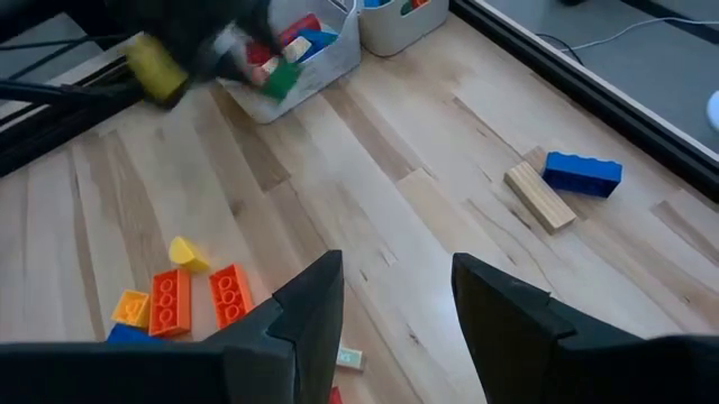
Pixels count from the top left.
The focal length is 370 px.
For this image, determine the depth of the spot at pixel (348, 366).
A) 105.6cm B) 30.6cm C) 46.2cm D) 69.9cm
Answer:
B
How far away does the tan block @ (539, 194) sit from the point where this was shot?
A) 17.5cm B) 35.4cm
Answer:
B
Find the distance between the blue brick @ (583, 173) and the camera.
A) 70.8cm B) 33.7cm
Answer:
B
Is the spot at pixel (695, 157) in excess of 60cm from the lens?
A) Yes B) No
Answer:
B
